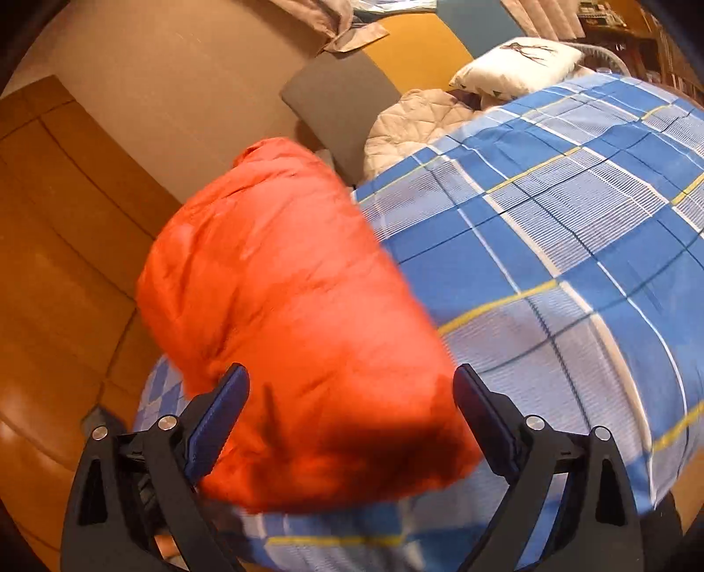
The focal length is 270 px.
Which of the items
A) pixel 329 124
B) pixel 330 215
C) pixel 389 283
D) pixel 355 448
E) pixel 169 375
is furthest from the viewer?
pixel 329 124

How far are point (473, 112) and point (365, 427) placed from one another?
949mm

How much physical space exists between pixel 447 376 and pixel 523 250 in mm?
160

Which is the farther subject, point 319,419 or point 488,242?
point 488,242

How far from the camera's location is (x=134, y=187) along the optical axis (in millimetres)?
1077

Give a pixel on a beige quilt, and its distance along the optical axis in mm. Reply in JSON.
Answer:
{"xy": [418, 123], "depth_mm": 730}

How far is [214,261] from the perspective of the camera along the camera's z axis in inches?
7.27

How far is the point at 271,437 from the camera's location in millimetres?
136

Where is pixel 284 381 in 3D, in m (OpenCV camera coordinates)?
(-0.036, 0.046, 0.137)

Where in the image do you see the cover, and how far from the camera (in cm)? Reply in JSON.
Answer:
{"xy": [550, 247], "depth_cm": 18.9}

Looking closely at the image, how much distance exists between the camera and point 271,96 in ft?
3.42

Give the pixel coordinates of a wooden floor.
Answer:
(57,264)

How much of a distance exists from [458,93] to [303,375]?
98.5cm

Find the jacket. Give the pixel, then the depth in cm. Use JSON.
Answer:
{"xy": [286, 317], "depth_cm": 15.1}

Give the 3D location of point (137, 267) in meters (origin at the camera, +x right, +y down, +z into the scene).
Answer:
(-1.015, -0.132, 0.980)

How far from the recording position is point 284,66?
932 millimetres

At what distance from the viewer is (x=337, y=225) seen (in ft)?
0.61

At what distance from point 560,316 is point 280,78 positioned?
4.730 ft

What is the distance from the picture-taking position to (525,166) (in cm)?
26.0

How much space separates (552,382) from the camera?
0.432 feet

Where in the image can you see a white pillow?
(519,62)

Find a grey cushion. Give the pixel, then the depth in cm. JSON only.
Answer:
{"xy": [343, 101], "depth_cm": 84.8}

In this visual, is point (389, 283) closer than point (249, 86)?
Yes
